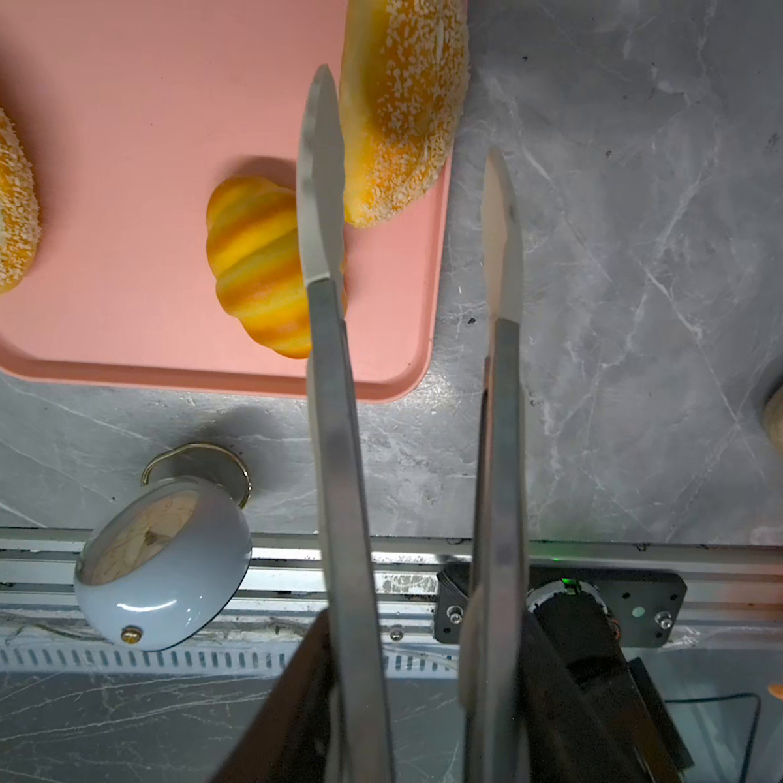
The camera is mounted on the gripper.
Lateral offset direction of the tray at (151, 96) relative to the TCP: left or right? Should be left.
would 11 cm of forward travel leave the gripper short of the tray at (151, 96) yes
